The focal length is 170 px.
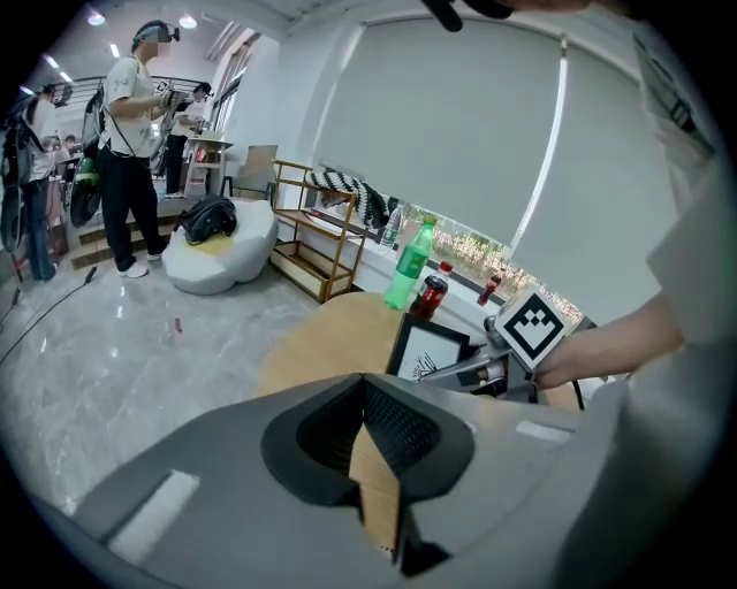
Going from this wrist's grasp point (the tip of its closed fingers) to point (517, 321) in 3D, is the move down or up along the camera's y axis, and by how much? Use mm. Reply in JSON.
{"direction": "up", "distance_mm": 24}

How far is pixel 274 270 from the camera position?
4.164ft

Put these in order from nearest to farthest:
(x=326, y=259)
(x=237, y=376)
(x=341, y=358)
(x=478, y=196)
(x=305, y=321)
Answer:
(x=341, y=358), (x=305, y=321), (x=237, y=376), (x=478, y=196), (x=326, y=259)

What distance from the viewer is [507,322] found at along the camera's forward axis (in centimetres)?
15.0

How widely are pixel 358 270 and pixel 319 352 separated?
0.993 m

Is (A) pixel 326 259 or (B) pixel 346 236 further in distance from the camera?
(A) pixel 326 259

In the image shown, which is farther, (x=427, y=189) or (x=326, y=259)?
(x=326, y=259)

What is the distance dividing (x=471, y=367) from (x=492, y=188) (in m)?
1.136

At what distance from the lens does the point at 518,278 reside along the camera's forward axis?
1.005m

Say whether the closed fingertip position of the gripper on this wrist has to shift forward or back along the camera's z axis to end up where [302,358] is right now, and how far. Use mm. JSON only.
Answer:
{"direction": "forward", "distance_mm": 150}

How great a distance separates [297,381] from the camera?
0.225 metres

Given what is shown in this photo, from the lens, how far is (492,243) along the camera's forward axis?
1.004 metres

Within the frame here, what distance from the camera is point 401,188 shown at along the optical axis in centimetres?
109.1

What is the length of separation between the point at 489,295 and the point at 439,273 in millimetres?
731

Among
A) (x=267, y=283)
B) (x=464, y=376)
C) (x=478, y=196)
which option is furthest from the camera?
(x=267, y=283)

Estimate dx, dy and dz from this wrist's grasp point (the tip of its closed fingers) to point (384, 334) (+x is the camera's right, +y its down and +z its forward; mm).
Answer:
(29, 36, 256)

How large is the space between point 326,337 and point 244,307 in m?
0.830

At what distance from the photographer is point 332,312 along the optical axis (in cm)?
37.3

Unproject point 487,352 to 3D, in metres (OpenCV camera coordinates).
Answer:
(0.146, 0.072, 0.179)

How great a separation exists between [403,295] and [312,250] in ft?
3.895

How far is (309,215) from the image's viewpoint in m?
1.320

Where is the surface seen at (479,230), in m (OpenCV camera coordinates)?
(0.695, -0.383, 0.926)

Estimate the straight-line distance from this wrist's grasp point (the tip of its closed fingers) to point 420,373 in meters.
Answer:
0.151

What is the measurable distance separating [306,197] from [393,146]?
96.2 centimetres

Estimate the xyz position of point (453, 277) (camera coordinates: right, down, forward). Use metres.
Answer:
(0.629, -0.109, 1.183)

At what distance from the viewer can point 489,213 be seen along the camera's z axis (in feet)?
2.835

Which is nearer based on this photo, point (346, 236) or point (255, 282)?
point (346, 236)
